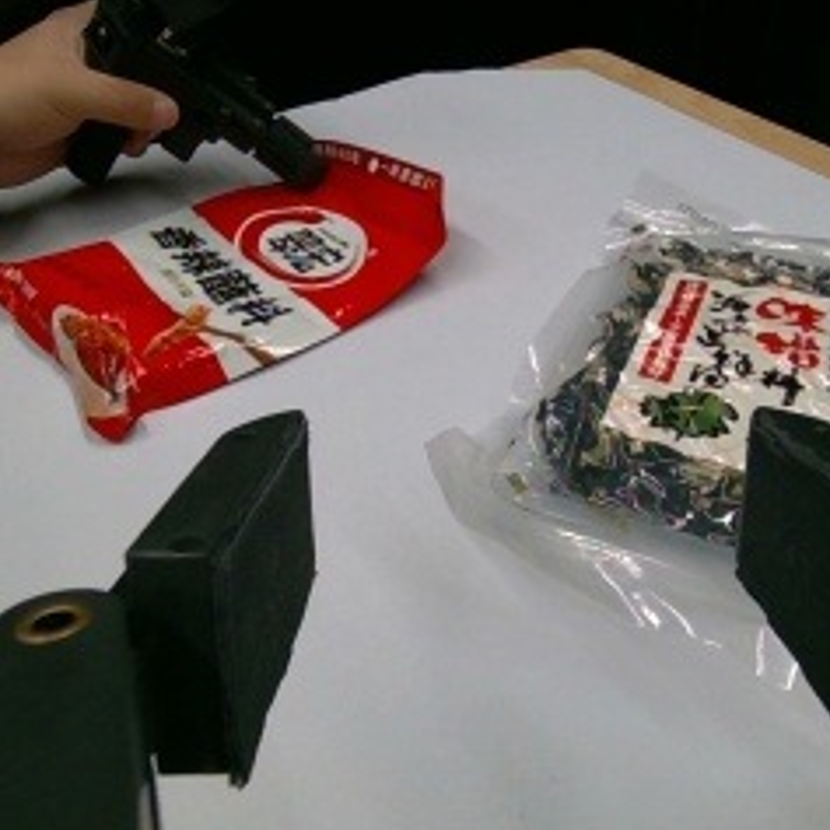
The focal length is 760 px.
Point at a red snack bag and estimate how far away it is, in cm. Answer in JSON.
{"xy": [180, 302], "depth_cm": 36.6}
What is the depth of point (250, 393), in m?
0.33
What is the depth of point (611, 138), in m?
0.51
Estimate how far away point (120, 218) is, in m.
0.45
